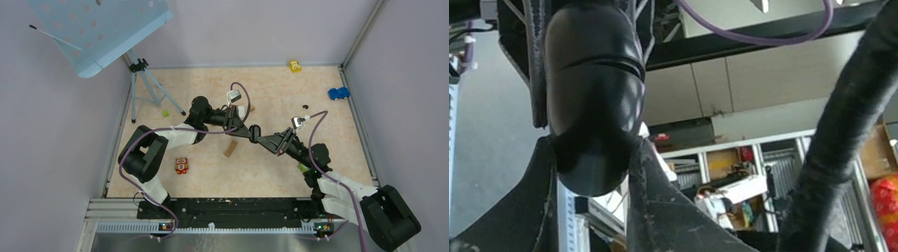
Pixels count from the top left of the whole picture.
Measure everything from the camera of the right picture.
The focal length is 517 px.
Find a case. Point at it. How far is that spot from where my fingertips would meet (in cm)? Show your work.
Where the fingertips would meet: at (598, 151), depth ≈ 14.9 cm
Case: at (596, 85), depth ≈ 11.6 cm
Ahead = object depth - fingertip depth = 11.6 - 14.9 = -3.3 cm
Right of the fingertips ≈ -0.1 cm
Down from the fingertips ≈ -1.9 cm
Distance = sqrt(ahead^2 + right^2 + down^2) = sqrt((-3.3)^2 + (-0.1)^2 + (-1.9)^2) = 3.8 cm
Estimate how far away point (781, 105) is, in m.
4.582
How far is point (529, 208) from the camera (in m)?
0.093
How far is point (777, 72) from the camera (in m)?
4.480
